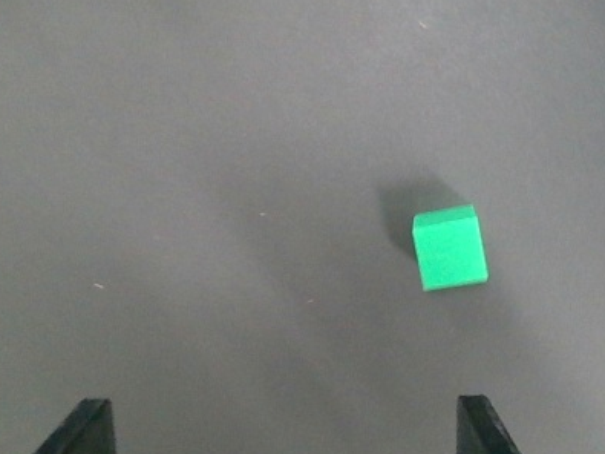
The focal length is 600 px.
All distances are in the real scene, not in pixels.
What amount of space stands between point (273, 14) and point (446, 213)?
152 millimetres

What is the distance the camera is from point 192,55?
35.5cm

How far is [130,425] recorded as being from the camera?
42.5 cm

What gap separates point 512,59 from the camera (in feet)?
1.05

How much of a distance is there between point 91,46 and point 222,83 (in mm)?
86

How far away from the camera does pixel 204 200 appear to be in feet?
1.23

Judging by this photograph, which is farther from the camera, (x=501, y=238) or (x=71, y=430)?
(x=501, y=238)

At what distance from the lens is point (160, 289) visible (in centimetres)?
39.5

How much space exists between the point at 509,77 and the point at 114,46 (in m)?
0.23

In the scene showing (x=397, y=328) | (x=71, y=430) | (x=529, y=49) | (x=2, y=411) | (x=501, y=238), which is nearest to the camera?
(x=71, y=430)

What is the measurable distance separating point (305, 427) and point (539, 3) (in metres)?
0.30

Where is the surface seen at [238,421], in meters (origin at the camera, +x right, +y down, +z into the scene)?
(-0.043, 0.131, 0.408)

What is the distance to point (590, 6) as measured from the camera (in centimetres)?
30.7

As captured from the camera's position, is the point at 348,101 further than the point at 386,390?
No

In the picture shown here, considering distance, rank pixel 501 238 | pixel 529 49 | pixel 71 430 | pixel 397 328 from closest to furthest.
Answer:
pixel 71 430 < pixel 529 49 < pixel 501 238 < pixel 397 328

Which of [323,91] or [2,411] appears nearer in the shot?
[323,91]

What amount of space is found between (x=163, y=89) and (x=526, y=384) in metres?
0.29

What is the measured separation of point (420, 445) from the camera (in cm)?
38.6

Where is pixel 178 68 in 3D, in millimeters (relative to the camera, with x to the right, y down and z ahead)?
(-75, -96, 358)

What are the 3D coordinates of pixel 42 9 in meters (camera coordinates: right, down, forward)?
(-0.160, -0.133, 0.365)

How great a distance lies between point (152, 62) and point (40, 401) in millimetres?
255

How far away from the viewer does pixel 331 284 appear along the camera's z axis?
37.2cm

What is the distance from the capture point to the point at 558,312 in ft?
1.15
